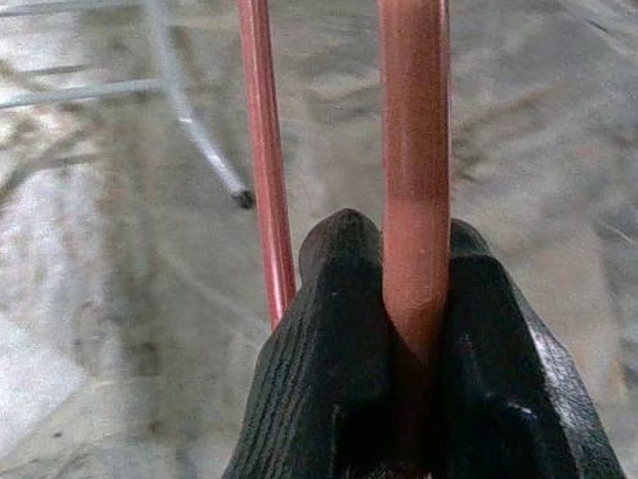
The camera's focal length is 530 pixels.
**From where this photo was taken, how far away is the spot at pixel x=322, y=74 in cm? Use a full sentence.**
From the viewpoint of this photo, the spot at pixel x=322, y=74 is 107.2 centimetres away.

**From this vantage point, how far off is the spot at pixel x=34, y=467 in cm? Use a full sentence.**
Looking through the camera, the spot at pixel x=34, y=467 is about 72.0 centimetres away.

**What's the distance from my viewpoint to the spot at pixel x=69, y=286 in cm? Use a full sentence.**
The picture puts the spot at pixel x=69, y=286 at a depth of 83.5 centimetres.

**The spot at pixel x=69, y=286 and the spot at pixel x=34, y=467: distance in cm? Use a full sentence.**
Measured point to point, the spot at pixel x=69, y=286 and the spot at pixel x=34, y=467 are 25.3 centimetres apart.

